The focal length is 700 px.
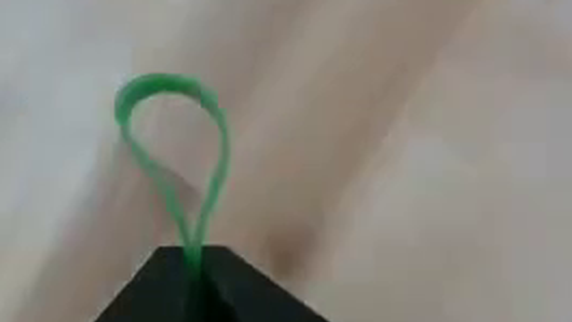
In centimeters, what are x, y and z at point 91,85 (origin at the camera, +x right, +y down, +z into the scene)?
(-6.7, -2.6, 23.6)

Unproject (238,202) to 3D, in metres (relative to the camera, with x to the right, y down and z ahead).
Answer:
(-0.017, 0.014, 0.239)

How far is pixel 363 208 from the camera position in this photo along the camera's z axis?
243 mm

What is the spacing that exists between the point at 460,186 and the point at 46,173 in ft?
0.456

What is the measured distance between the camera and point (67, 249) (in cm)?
23.2

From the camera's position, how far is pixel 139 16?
0.786 feet

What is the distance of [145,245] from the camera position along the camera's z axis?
0.235 meters

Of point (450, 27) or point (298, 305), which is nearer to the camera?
point (298, 305)

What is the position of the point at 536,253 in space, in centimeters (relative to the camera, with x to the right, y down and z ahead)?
(7.9, 3.0, 24.7)

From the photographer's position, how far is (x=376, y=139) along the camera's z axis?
0.245m

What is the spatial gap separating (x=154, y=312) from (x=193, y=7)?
17.8cm

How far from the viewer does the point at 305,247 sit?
0.240 m

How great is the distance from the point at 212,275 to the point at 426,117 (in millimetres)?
165

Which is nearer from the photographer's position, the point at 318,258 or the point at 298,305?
the point at 298,305

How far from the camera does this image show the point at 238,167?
24.0 centimetres

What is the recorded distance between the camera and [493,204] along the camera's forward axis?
24.7 cm

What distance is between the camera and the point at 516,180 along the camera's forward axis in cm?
24.8

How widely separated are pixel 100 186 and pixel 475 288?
12.8 cm

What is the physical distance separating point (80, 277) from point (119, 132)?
52 mm

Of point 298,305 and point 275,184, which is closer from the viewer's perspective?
point 298,305

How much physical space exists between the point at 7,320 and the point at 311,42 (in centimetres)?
14.2
